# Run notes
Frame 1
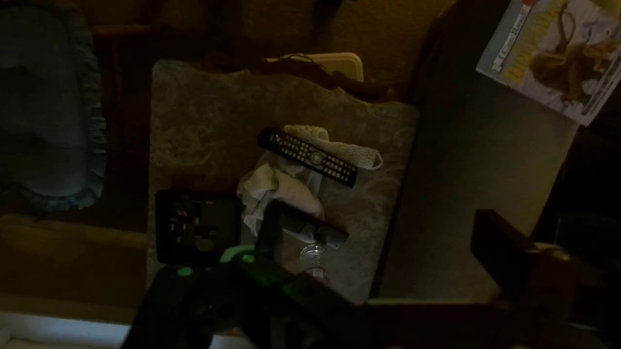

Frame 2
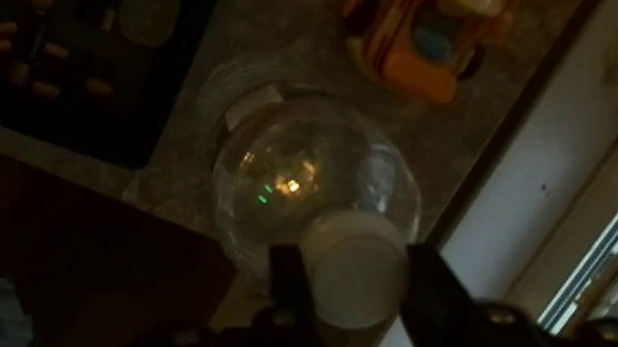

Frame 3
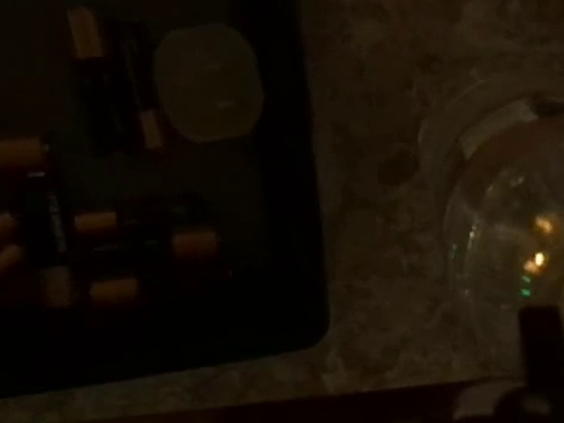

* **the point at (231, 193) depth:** 33.8 centimeters
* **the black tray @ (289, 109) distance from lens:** 30.5 centimeters
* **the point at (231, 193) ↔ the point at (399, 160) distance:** 6.6 centimeters
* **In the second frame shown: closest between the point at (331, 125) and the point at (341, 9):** The point at (331, 125)
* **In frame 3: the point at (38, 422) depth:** 36.8 centimeters
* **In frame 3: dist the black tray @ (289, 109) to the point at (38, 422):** 16.2 centimeters
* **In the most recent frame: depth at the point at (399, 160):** 34.9 centimeters
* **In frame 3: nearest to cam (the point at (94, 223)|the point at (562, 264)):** The point at (562, 264)
